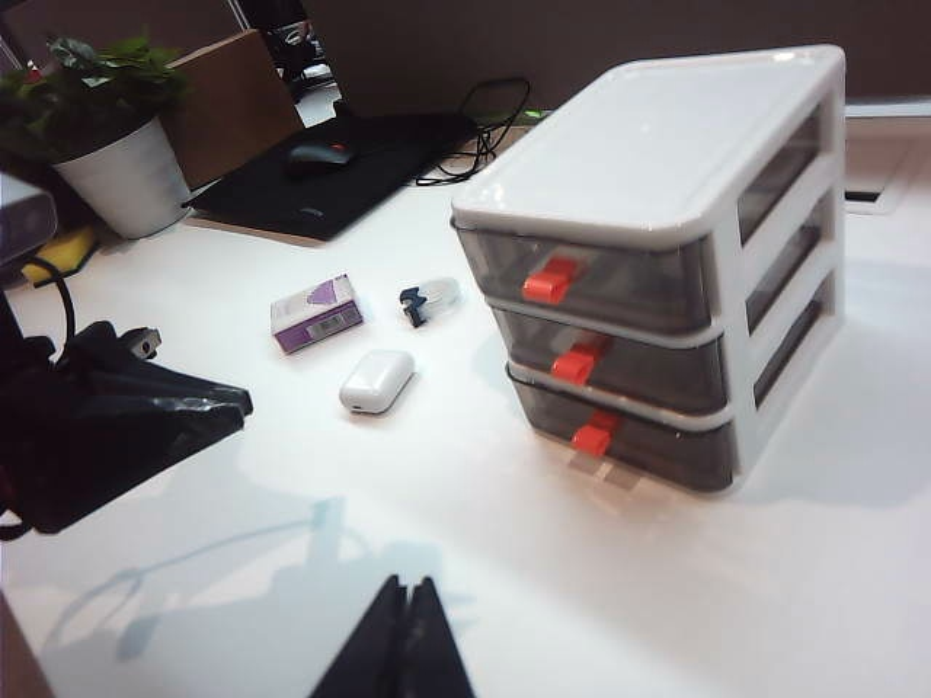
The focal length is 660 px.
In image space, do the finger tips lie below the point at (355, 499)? Yep.
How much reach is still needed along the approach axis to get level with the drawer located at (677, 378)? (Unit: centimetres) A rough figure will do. 18
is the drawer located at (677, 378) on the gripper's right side Yep.
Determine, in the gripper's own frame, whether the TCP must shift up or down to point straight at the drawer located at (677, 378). down
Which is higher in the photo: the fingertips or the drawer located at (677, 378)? The drawer located at (677, 378).
